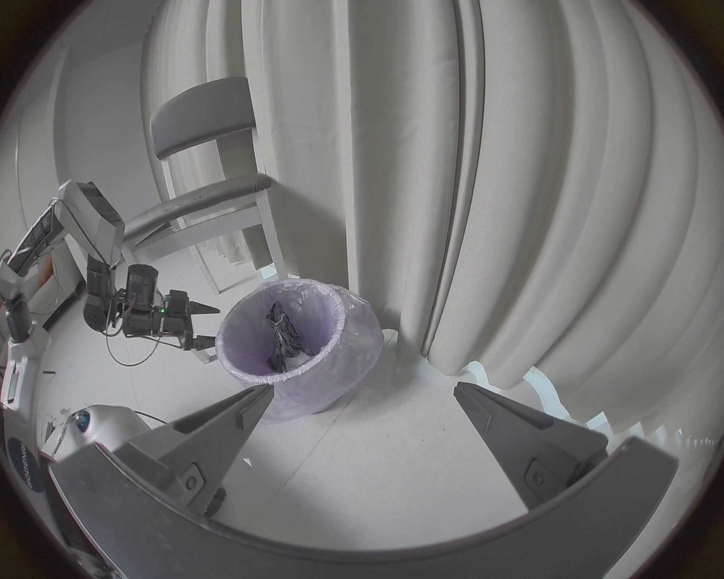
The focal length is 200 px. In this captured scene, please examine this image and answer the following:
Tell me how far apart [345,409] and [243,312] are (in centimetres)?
31.3

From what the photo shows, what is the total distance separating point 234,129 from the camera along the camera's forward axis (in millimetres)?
459

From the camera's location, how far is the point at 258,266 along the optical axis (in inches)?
33.11

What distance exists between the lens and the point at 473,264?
0.899 feet

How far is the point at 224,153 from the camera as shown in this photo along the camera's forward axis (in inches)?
21.47

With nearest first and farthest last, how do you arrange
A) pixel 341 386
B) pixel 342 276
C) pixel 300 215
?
pixel 341 386 < pixel 300 215 < pixel 342 276

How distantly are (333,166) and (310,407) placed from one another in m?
0.489

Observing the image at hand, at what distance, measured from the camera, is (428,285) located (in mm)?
330

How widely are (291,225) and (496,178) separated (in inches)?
17.83

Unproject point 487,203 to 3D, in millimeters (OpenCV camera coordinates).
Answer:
(167, -114, 218)

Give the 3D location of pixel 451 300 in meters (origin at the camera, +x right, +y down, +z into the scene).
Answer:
(0.166, 0.018, 0.337)

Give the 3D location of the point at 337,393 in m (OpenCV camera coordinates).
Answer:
(-0.040, 0.177, 0.310)

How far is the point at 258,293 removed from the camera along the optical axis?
376mm

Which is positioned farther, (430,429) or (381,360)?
(381,360)

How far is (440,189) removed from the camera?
0.231 m

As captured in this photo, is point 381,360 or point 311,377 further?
point 381,360

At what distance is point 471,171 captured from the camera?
0.689ft

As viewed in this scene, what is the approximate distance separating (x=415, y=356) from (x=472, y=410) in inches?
16.44

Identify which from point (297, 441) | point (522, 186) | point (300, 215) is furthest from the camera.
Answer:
point (300, 215)

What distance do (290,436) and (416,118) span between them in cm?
67.0

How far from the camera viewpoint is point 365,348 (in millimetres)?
315

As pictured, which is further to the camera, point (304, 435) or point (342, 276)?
point (342, 276)

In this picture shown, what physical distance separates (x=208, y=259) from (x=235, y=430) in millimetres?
1386
